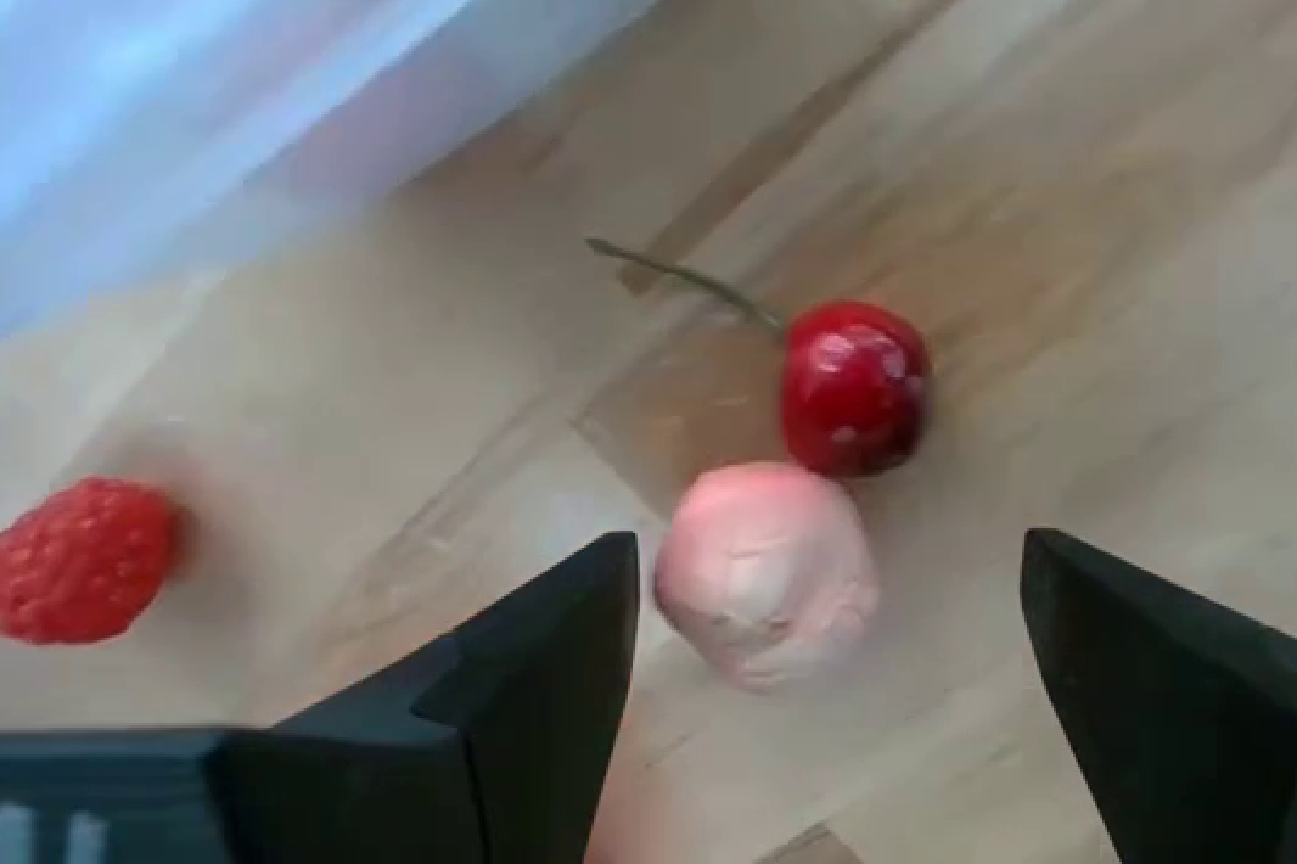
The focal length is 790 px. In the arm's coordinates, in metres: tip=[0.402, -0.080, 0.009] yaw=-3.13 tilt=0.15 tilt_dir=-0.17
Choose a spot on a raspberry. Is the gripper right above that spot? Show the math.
Raspberry: pixel (76, 560)
Spot straight below the gripper: (842, 560)
Error right in the image: about -0.117 m
Error up in the image: about -0.007 m
Image right, in the arm's axes = (cos(yaw), sin(yaw)) = (cos(-3.13), sin(-3.13)) = (-1.000, -0.012)
Image up, in the arm's axes = (-sin(yaw), cos(yaw)) = (0.012, -1.000)
Move = error right * image right + error up * image up = -0.117 * (-1.000, -0.012) + (-0.007) * (0.012, -1.000) = (0.117, 0.008) m
Target = tip + move = (0.402, -0.080) + (0.117, 0.008) = (0.519, -0.072) m
Length of the move = sqrt(0.117^2 + 0.008^2) = 0.117 m
Lined up (within 0.02 m)? 0.117 >= 0.02, so no
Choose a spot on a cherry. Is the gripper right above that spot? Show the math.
Cherry: pixel (852, 390)
Spot straight below the gripper: (842, 560)
Error right in the image: about 0.000 m
Error up in the image: about 0.025 m
Image right, in the arm's axes = (cos(yaw), sin(yaw)) = (cos(-3.13), sin(-3.13)) = (-1.000, -0.012)
Image up, in the arm's axes = (-sin(yaw), cos(yaw)) = (0.012, -1.000)
Move = error right * image right + error up * image up = 0.000 * (-1.000, -0.012) + 0.025 * (0.012, -1.000) = (0.000, -0.025) m
Target = tip + move = (0.402, -0.080) + (0.000, -0.025) = (0.402, -0.105) m
Length of the move = sqrt(0.000^2 + (-0.025)^2) = 0.025 m
Lined up (within 0.02 m)? 0.025 >= 0.02, so no
